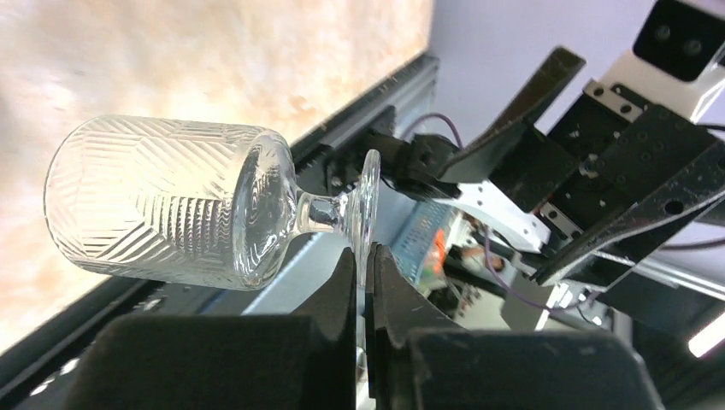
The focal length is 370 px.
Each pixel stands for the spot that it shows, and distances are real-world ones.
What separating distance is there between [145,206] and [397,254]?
79.7 cm

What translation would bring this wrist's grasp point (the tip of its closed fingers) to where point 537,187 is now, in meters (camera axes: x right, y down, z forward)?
(0.117, -0.032, 0.106)

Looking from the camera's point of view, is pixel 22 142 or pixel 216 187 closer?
pixel 216 187

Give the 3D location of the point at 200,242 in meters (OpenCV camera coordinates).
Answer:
(-0.052, 0.011, 0.113)

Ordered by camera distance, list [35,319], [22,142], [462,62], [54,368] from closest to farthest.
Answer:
1. [22,142]
2. [35,319]
3. [54,368]
4. [462,62]

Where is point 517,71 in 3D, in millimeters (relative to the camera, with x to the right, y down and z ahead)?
(277, -249, 683)

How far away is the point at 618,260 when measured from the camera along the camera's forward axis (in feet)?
0.711

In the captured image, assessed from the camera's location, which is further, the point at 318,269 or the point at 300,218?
the point at 318,269

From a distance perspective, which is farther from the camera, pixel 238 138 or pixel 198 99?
pixel 198 99

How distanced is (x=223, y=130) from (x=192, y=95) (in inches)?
6.66

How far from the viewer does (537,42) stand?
639 mm

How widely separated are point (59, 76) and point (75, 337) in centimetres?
17.9

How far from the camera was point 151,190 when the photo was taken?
112 mm

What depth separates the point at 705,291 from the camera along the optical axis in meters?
0.722

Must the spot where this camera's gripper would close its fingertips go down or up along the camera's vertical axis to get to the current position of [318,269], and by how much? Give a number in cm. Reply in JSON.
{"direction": "down", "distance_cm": 8.0}

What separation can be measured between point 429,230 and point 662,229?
0.735 metres

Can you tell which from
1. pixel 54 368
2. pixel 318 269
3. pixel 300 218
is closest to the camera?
pixel 300 218

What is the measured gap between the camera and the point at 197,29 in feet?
0.827

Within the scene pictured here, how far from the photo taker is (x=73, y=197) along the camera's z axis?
0.361ft

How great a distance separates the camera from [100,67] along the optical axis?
0.679ft

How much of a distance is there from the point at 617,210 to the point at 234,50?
289 mm

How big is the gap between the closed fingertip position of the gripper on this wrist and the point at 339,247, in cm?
47.3

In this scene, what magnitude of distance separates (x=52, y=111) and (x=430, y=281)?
34.48 inches

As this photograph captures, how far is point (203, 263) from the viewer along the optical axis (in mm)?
116

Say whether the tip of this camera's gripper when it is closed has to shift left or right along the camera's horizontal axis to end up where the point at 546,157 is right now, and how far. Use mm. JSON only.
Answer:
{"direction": "right", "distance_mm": 119}

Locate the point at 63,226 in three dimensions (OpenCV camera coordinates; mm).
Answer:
(-93, 7, 111)

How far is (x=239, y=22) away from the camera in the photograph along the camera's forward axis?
11.12 inches
